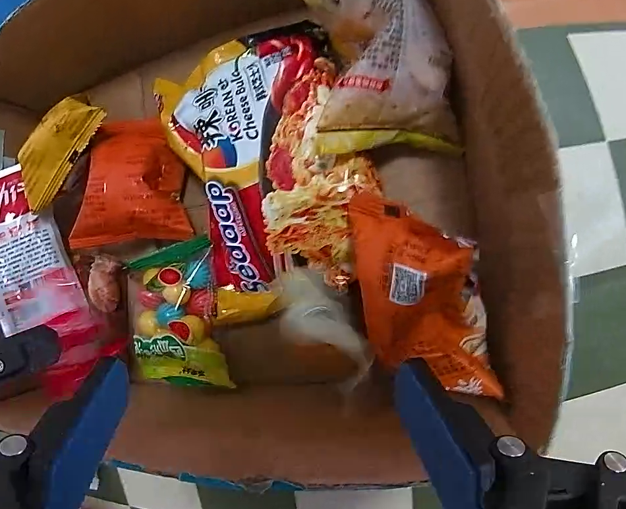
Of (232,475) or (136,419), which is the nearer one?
(232,475)

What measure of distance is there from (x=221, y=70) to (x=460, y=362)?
201mm

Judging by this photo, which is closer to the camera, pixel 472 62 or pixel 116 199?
pixel 472 62

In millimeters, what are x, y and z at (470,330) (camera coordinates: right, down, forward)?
(69, 33, 167)

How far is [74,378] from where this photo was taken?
0.782ft

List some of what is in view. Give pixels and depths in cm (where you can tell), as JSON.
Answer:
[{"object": "orange bag", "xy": [421, 293]}, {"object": "blurred white packet", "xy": [321, 326], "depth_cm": 21.9}]

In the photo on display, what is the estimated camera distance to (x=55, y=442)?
6.8 cm

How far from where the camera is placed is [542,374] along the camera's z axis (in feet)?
0.428

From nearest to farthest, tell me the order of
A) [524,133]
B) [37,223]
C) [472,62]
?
1. [524,133]
2. [472,62]
3. [37,223]

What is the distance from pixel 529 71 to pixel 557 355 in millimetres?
95

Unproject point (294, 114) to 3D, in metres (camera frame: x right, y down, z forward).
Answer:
(-0.008, -0.071, 0.200)

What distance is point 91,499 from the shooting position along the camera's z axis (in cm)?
30.0

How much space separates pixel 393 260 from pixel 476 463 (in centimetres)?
10.4

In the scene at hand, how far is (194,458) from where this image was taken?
0.153m

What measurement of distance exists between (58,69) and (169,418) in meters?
0.260

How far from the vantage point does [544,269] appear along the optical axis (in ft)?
0.424

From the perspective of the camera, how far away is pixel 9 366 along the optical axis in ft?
0.395

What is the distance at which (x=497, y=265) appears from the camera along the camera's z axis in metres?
0.181
